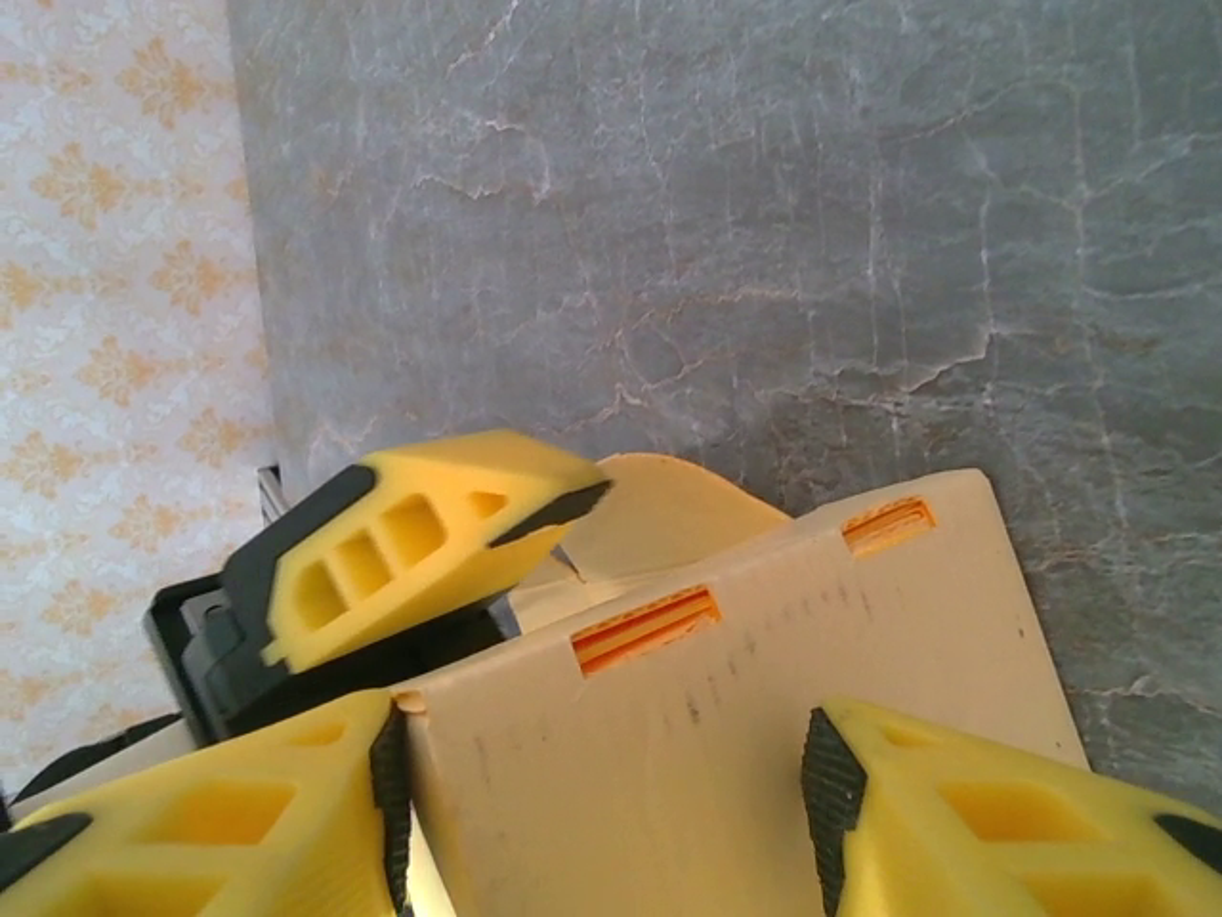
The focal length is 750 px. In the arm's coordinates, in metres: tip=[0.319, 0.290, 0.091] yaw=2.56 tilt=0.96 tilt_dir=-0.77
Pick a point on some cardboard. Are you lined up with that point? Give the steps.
Cardboard: pixel (631, 788)
Going straight down, the gripper lands at: (960, 572)
Offset right in the image ≈ 0.008 m, after correcting for the viewing angle (in raw pixels, the point is left of the landing spot)
Offset up in the image ≈ -0.001 m
Image right, in the arm's axes = (cos(yaw), sin(yaw)) = (cos(2.56), sin(2.56)) = (-0.836, 0.549)
Image up, in the arm's axes = (-sin(yaw), cos(yaw)) = (-0.549, -0.836)
Move = offset right × image right + offset up × image up = 0.008 × (-0.836, 0.549) + (-0.001) × (-0.549, -0.836) = (-0.006, 0.005) m
New position = tip + move = (0.319, 0.290) + (-0.006, 0.005) = (0.313, 0.295) m
Length of the move = √((-0.006)² + 0.005²) = 0.008 m
Lined up (within 0.02 m)? 0.008 < 0.02, so yes
